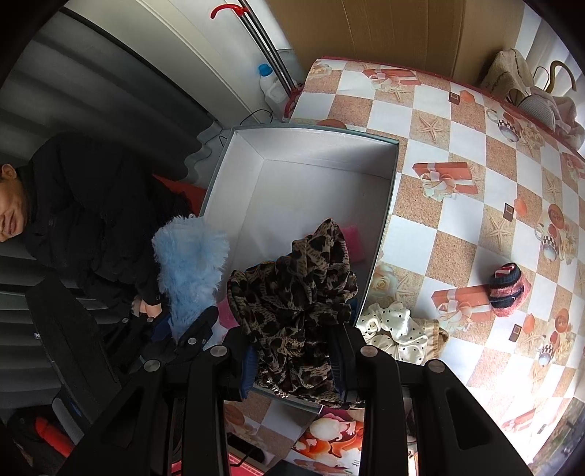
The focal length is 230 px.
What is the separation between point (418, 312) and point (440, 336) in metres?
0.044

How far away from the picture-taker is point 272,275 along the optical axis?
0.104 metres

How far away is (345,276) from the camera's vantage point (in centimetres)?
10.2

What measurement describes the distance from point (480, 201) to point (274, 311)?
31.1 centimetres

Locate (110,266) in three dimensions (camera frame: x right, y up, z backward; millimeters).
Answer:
(-488, -43, -453)

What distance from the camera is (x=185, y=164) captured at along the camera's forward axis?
1.042 m

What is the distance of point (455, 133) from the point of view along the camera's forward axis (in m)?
0.244

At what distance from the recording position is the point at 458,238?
238 mm

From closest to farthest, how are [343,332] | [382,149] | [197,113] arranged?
[343,332], [382,149], [197,113]

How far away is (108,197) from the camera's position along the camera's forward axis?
1.246 feet

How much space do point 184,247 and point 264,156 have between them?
221 mm

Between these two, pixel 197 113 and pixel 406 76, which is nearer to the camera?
pixel 406 76

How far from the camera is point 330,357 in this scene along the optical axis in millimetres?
88

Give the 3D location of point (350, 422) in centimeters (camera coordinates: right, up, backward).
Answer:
(6.5, -20.2, -20.2)

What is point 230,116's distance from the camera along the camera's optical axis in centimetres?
93.2

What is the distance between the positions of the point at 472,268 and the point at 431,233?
0.253 feet

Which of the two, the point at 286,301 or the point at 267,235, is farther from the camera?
the point at 267,235

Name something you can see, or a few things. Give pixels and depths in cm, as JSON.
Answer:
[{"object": "cream polka-dot satin scrunchie", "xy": [393, 326], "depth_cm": 21.5}, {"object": "checked tablecloth", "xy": [453, 234], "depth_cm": 24.0}]
